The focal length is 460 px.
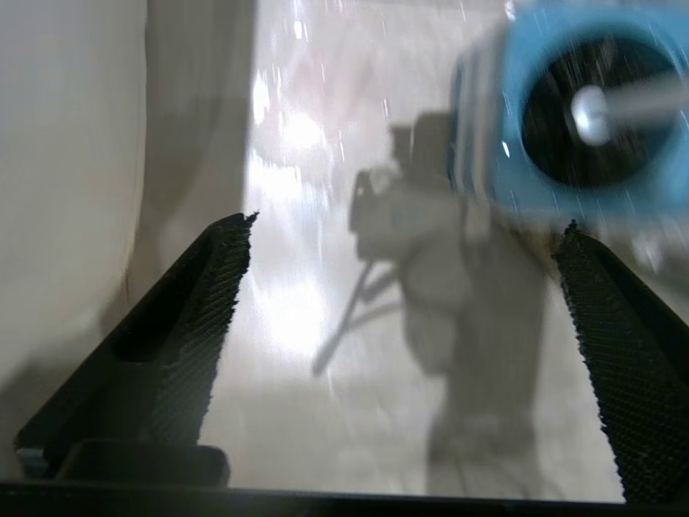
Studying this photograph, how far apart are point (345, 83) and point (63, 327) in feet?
0.940

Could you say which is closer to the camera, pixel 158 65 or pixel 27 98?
pixel 27 98

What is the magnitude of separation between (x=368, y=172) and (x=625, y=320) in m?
0.309

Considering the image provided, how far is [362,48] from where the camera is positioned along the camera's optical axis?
0.355 m

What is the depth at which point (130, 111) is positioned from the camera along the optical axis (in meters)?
0.362

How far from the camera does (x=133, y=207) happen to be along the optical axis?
1.280 ft

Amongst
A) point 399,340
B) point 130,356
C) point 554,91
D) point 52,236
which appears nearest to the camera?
point 130,356

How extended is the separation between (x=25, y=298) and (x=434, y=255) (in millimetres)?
302

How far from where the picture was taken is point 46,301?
1.040ft

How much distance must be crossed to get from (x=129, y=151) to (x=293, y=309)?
0.187m

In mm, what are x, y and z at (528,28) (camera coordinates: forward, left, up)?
(201, -82, 102)

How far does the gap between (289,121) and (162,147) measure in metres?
0.106

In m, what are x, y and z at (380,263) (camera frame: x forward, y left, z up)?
(0.407, -0.031, -0.004)

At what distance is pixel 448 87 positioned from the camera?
14.32 inches

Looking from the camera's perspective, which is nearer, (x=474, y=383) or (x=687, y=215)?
(x=687, y=215)

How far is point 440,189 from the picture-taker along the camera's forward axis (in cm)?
38.8

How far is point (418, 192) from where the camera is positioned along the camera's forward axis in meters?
0.388

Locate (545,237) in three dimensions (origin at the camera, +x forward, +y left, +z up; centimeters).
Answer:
(36.1, -15.9, 1.7)

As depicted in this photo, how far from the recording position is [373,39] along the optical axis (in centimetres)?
35.3

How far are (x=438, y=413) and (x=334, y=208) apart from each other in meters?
0.225

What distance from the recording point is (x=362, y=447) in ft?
1.496

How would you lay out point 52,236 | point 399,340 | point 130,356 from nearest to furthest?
1. point 130,356
2. point 52,236
3. point 399,340

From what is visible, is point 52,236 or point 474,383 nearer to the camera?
point 52,236
